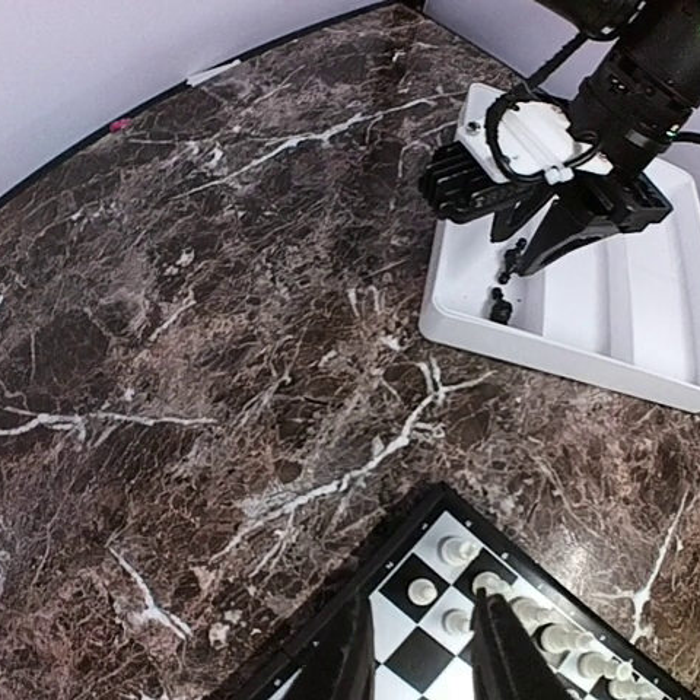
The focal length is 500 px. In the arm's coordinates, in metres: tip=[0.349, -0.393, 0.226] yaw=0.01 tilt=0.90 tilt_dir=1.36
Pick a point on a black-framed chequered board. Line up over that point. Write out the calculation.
Black-framed chequered board: at (422, 662)
Where the gripper would land: (332, 593)
Gap right in the picture ~ 0.051 m
Gap up in the picture ~ -0.043 m
Picture right, in the arm's axes = (cos(yaw), sin(yaw)) = (cos(0.01), sin(0.01)) = (1.000, 0.010)
Picture up, in the arm's axes = (-sin(yaw), cos(yaw)) = (-0.010, 1.000)
Move = gap right * picture right + gap up * picture up = 0.051 * (1.000, 0.010) + (-0.043) * (-0.010, 1.000) = (0.051, -0.042) m
New position = tip + move = (0.349, -0.393) + (0.051, -0.042) = (0.400, -0.435) m
Length of the move = sqrt(0.051**2 + (-0.042)**2) = 0.066 m
Lined up to begin with (within 0.02 m)? 0.066 >= 0.02, so no
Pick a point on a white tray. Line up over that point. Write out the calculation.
White tray: at (623, 314)
Where the gripper would land: (332, 593)
Gap right in the picture ~ 0.223 m
Gap up in the picture ~ 0.204 m
Picture right, in the arm's axes = (cos(yaw), sin(yaw)) = (cos(0.01), sin(0.01)) = (1.000, 0.010)
Picture up, in the arm's axes = (-sin(yaw), cos(yaw)) = (-0.010, 1.000)
Move = gap right * picture right + gap up * picture up = 0.223 * (1.000, 0.010) + 0.204 * (-0.010, 1.000) = (0.221, 0.206) m
New position = tip + move = (0.349, -0.393) + (0.221, 0.206) = (0.570, -0.187) m
Length of the move = sqrt(0.221**2 + 0.206**2) = 0.302 m
Lined up to begin with (within 0.02 m)? 0.302 >= 0.02, so no
